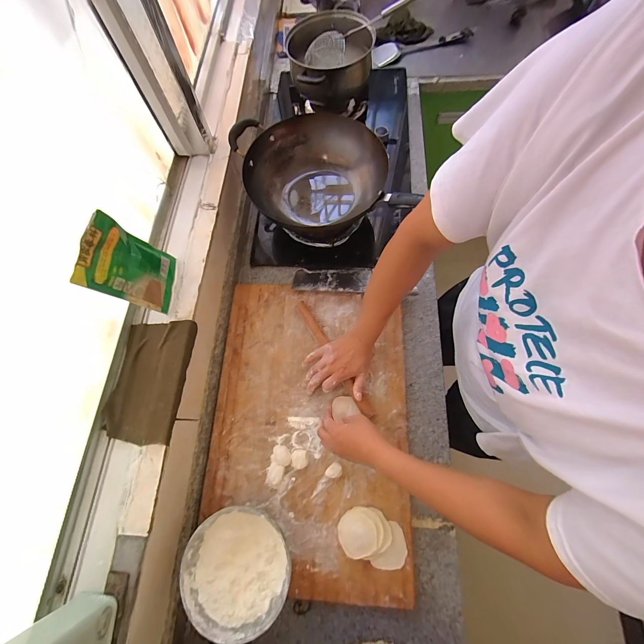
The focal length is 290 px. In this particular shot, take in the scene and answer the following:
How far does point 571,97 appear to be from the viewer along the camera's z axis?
0.669 ft

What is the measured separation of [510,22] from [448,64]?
252 millimetres

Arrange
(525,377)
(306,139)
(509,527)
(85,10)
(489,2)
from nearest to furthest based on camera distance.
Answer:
(525,377)
(509,527)
(85,10)
(306,139)
(489,2)

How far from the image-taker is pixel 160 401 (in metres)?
0.477

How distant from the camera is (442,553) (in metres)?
0.513

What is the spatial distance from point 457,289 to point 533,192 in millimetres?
409

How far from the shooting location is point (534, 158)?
23.9 cm

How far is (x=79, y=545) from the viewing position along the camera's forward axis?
1.361 ft

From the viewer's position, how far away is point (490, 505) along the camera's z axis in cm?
35.4

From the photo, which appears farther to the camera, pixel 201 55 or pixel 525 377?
pixel 201 55

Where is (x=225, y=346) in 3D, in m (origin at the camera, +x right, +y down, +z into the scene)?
(-0.214, 0.054, 0.634)

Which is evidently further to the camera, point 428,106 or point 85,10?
point 428,106

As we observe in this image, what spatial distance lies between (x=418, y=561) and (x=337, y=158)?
0.861 m

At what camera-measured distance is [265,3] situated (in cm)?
93.1

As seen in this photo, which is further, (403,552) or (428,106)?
(428,106)

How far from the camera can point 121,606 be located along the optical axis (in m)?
0.387

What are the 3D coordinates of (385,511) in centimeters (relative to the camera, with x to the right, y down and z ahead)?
(11.6, 34.3, 51.7)

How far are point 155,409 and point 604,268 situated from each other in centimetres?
57.9

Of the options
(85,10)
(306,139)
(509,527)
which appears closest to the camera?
(509,527)

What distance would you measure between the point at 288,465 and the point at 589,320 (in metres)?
0.507

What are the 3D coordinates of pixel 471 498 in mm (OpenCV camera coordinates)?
(193, 229, 369)

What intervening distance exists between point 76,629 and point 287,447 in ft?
1.094

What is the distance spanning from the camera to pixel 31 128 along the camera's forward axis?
1.355ft
